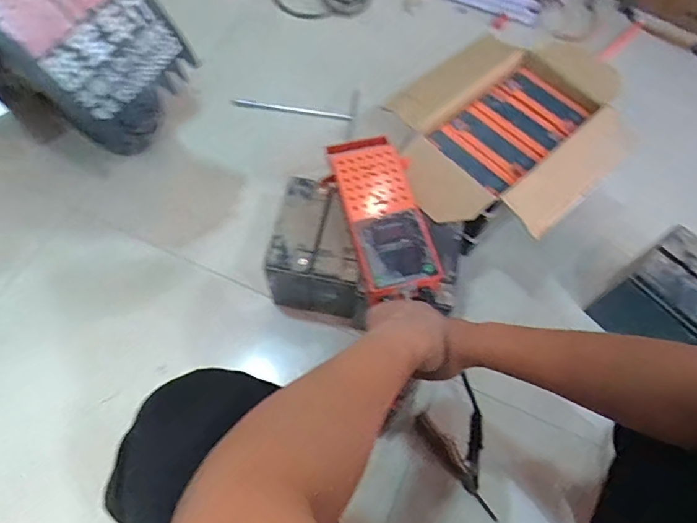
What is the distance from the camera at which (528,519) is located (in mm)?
720

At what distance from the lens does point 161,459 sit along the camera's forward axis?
0.339 meters

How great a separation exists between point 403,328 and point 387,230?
0.292 meters

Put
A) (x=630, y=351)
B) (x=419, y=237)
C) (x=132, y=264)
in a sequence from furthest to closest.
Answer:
1. (x=132, y=264)
2. (x=419, y=237)
3. (x=630, y=351)

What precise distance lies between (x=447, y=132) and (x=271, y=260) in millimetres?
390

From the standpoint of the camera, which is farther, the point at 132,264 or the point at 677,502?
the point at 132,264

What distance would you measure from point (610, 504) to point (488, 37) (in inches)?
28.68

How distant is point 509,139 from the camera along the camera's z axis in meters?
0.858

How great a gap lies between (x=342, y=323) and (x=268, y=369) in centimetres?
15.6

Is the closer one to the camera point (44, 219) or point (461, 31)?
point (44, 219)

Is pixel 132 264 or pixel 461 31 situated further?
pixel 461 31

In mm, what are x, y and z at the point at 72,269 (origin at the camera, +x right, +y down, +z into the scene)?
(-528, 15, 897)

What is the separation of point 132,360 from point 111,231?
0.845ft

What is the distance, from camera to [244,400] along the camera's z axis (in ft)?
1.228

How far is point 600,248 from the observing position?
3.174 feet

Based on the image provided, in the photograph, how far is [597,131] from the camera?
2.490 feet

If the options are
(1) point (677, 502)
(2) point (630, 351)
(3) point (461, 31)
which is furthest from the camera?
(3) point (461, 31)

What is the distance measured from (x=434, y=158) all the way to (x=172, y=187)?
51.3 cm

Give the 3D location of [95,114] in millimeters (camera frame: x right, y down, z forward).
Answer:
(-356, -206, 660)

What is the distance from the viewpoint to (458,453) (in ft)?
2.446

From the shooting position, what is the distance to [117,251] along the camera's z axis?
35.91 inches

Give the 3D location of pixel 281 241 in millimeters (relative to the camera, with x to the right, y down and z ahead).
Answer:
(-107, -31, 756)

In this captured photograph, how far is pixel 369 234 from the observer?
0.701 m
